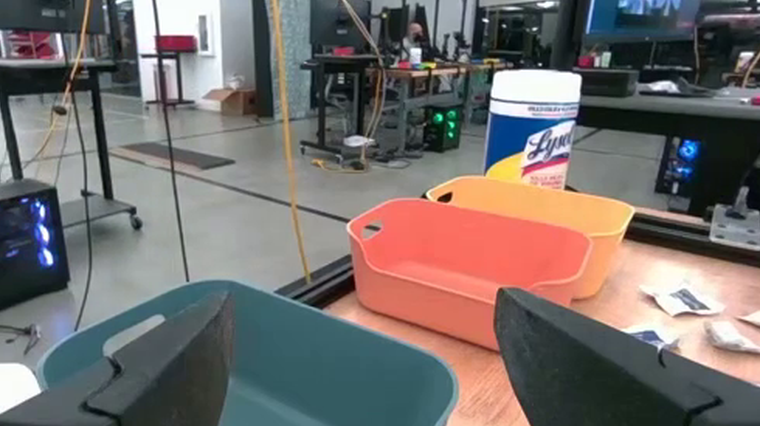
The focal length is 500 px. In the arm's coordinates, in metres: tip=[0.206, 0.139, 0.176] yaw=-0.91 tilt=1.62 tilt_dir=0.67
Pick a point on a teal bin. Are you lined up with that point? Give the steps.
Teal bin: at (343, 397)
Spot straight below the gripper: below the image
Offset right in the image ≈ 0.009 m
Offset up in the image ≈ 0.171 m
Image right, in the arm's axes = (cos(yaw), sin(yaw)) = (cos(-0.91), sin(-0.91)) = (0.614, -0.790)
Image up, in the arm's axes = (-sin(yaw), cos(yaw)) = (0.790, 0.614)
Move = offset right · image right + offset up · image up = 0.009 · (0.614, -0.790) + 0.171 · (0.790, 0.614) = (0.141, 0.098) m
Target = tip + move = (0.206, 0.139) + (0.141, 0.098) = (0.347, 0.237) m
Length of the move = √(0.141² + 0.098²) = 0.172 m
Lined up (within 0.02 m)? 0.172 ≥ 0.02, so no
